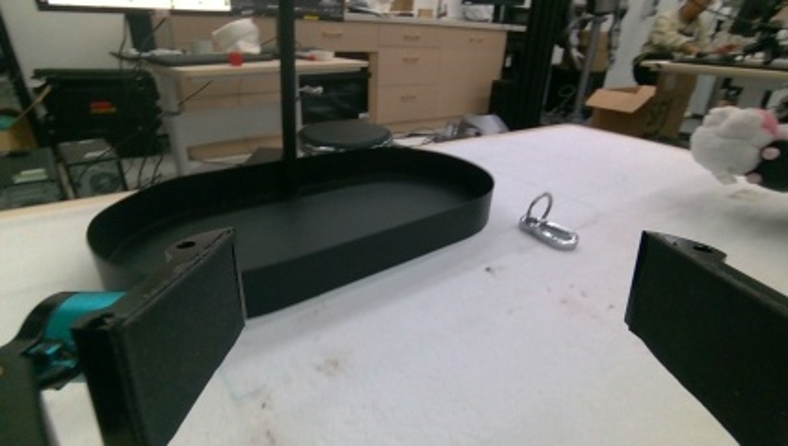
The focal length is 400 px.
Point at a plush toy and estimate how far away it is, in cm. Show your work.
Position in the image: (740, 138)
Edges: (737, 176), (745, 109)
Apparent size = √((745 − 737)² + (176 − 109)²) = 67 px
Physical size ≈ 5.4 cm
Depth = focal length × physical size / apparent size = 400 × 5.4 / 67 = 32.2 cm
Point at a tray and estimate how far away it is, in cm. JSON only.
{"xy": [335, 216], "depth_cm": 32.7}
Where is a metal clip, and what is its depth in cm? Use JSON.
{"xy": [551, 233], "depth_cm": 30.6}
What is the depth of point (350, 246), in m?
0.229
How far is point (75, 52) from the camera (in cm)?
228.7
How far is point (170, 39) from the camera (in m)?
1.655
